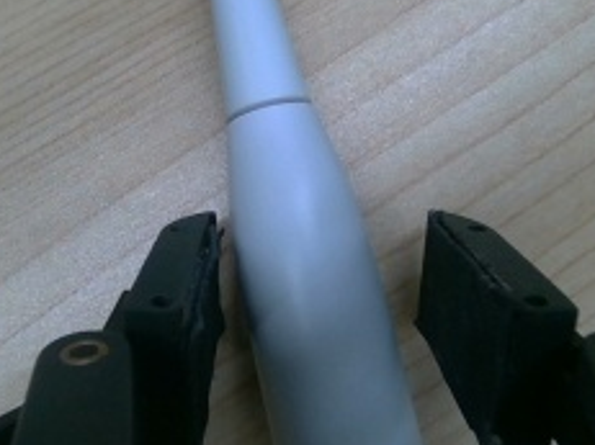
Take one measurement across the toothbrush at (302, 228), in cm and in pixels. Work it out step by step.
Physical span ≈ 1.9 cm
Opposite edges: (236, 243), (359, 216)
Apparent span = √((359 − 236)² + (243 − 216)²) = 126 px
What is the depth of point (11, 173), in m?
0.12
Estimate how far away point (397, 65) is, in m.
0.12
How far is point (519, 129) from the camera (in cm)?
11.3
